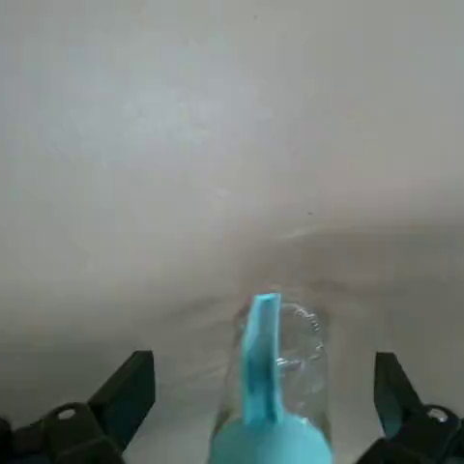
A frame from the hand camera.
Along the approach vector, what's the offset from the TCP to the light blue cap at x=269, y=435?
About 8mm.
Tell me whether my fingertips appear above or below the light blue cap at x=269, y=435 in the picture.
Above.
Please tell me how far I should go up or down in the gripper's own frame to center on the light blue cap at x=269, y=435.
Down 40mm.
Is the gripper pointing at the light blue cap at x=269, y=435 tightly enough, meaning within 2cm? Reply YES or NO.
NO.
